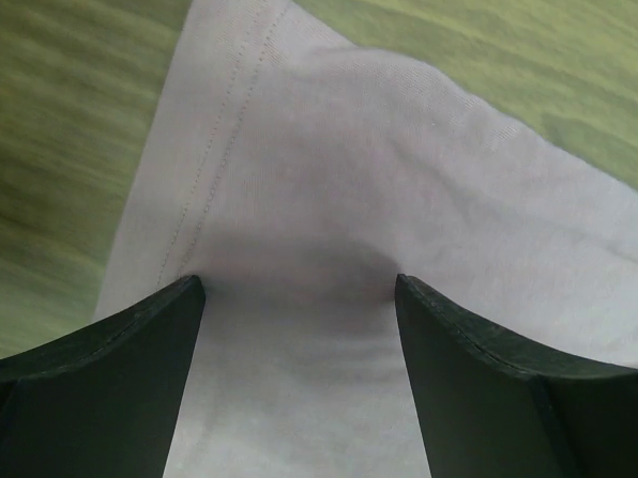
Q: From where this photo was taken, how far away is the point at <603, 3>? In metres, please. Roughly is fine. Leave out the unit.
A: 0.14
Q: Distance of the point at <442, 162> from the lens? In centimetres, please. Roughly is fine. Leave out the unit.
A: 15
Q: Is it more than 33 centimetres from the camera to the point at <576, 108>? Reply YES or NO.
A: NO
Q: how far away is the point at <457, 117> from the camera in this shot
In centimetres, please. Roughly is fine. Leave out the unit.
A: 14
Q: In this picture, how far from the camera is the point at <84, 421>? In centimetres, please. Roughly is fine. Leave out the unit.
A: 7
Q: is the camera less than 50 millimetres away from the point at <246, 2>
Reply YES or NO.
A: NO
